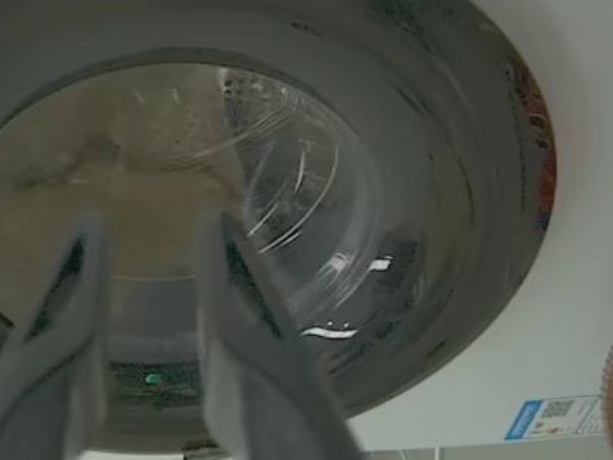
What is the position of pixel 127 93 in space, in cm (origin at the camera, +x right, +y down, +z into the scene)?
(-11.8, -9.1, 47.0)

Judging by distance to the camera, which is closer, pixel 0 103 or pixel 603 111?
pixel 0 103

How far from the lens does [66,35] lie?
1.212 feet

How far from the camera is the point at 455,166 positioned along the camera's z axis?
0.487 m

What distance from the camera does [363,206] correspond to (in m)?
0.556

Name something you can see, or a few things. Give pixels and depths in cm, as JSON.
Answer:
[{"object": "door", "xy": [461, 153], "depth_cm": 47.9}]

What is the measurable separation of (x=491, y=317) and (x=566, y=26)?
0.720 ft

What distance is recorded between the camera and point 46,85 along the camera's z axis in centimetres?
40.0

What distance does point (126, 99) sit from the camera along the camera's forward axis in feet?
1.558

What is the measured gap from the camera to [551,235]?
61.1 centimetres

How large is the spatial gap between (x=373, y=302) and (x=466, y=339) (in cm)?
7.8

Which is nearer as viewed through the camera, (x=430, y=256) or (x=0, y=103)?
(x=0, y=103)

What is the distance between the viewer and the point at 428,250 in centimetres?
54.5

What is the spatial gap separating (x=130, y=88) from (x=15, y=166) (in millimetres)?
94

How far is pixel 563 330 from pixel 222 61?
0.423 meters

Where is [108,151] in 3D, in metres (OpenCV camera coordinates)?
(-0.140, -0.056, 0.503)

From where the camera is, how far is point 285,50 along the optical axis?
41.6cm
